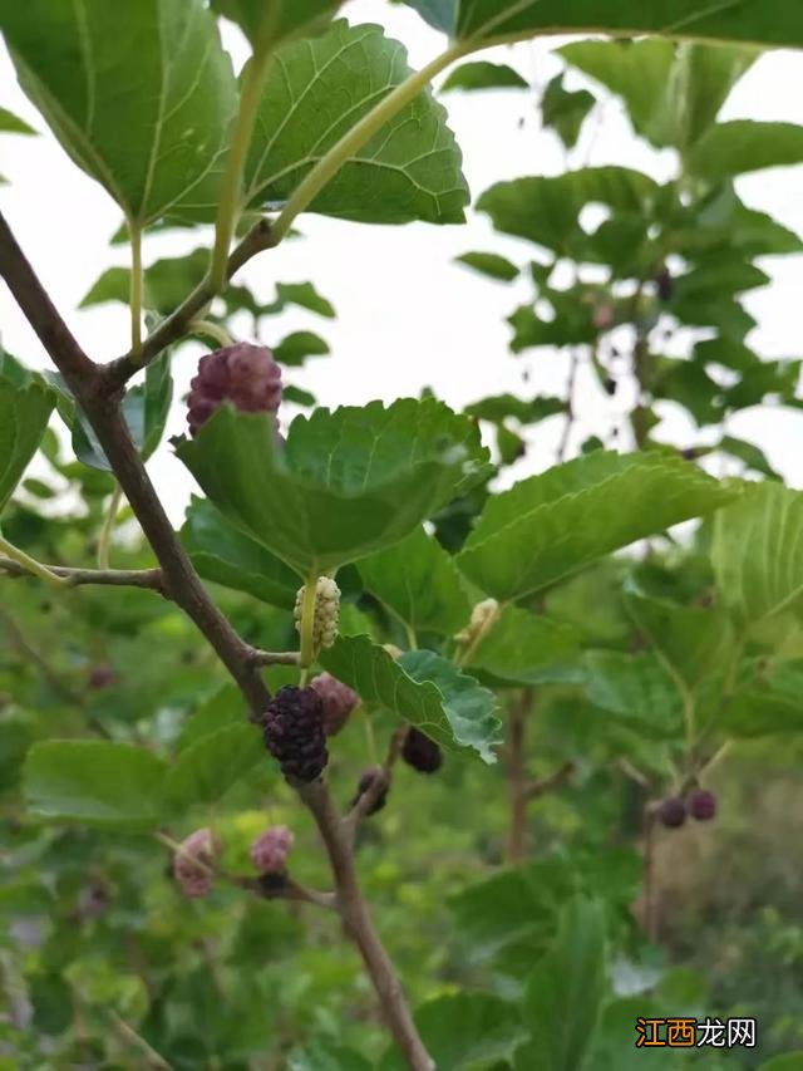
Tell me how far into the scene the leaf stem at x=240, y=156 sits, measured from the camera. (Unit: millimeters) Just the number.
239
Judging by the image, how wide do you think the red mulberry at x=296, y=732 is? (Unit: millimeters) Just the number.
10
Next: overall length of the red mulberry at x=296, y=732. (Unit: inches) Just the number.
0.7
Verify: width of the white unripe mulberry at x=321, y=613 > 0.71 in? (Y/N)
N
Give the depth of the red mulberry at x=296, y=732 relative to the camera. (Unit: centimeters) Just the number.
29.0
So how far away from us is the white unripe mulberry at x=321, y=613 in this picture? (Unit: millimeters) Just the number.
288
